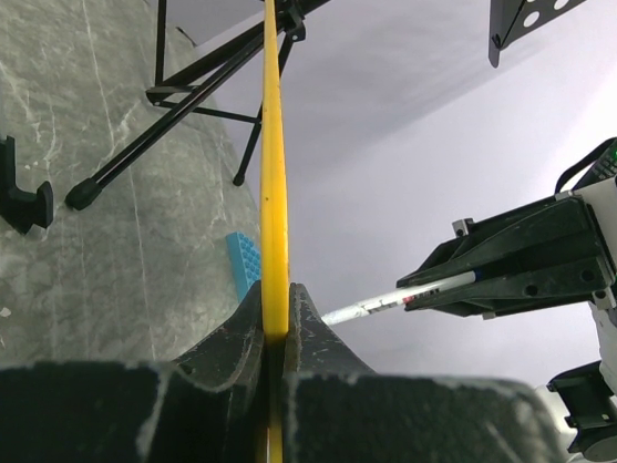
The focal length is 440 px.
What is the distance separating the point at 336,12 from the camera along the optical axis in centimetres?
84.0

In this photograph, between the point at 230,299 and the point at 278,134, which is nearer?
the point at 278,134

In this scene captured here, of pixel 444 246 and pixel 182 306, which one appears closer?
pixel 444 246

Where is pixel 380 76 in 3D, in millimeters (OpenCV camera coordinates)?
(136, -293, 827)

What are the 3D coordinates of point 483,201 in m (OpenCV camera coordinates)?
(0.320, -0.056, 0.797)

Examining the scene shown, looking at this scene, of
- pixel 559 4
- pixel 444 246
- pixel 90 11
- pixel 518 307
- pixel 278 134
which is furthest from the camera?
pixel 559 4

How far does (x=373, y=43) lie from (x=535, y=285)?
0.675 m

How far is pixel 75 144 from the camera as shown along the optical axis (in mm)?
392

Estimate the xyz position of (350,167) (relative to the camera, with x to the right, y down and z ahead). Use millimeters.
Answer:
(81, -122, 840)

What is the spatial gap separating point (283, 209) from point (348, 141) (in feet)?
2.530

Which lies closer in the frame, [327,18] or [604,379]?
[604,379]

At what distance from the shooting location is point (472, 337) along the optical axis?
0.812 m

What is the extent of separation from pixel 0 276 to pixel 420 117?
0.721 metres

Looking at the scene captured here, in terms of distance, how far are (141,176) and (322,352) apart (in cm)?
44.5

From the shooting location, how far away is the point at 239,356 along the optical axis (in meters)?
0.083

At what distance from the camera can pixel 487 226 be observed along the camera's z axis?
319 mm

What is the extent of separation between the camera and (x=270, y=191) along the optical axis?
3.65 inches

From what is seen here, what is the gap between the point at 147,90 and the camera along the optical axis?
58.3 centimetres

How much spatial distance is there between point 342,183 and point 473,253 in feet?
1.854

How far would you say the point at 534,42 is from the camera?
0.777 metres

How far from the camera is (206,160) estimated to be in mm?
688

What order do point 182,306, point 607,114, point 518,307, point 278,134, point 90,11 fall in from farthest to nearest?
point 607,114, point 90,11, point 182,306, point 518,307, point 278,134

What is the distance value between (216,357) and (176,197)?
48.6 centimetres
